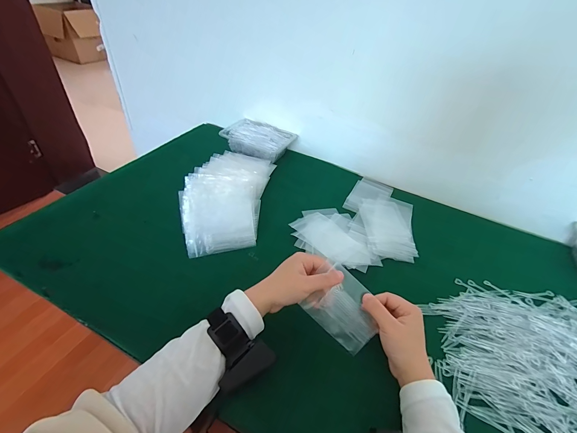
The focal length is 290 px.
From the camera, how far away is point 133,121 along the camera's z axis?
1041mm

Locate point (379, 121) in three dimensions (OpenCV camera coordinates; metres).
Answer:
(0.278, -0.293, 0.884)

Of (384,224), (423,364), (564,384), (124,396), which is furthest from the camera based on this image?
(384,224)

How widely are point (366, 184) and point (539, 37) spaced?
535 millimetres

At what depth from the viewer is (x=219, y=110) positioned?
42.76 inches

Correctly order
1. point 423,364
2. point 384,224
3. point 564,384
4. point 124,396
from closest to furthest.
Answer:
point 124,396 → point 423,364 → point 564,384 → point 384,224

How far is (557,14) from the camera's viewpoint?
669 millimetres

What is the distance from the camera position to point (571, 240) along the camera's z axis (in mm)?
604

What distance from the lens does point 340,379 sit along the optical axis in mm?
464

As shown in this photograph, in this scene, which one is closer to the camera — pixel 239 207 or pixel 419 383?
pixel 419 383

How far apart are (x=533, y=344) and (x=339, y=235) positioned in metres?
0.338

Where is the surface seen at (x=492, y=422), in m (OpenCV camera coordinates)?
(0.254, 0.256, 0.359)

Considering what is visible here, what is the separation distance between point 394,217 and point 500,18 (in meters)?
0.580

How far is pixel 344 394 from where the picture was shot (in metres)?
0.454

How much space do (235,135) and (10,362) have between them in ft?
3.748

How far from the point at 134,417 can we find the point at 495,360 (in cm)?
47.1

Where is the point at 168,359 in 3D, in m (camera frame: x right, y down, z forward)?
(-0.138, 0.165, 0.333)

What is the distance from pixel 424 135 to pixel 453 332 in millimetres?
570

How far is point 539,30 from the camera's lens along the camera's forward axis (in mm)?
687

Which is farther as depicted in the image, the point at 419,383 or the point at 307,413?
the point at 307,413

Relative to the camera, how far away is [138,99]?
1.000 meters

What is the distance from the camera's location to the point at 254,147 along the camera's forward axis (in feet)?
2.362
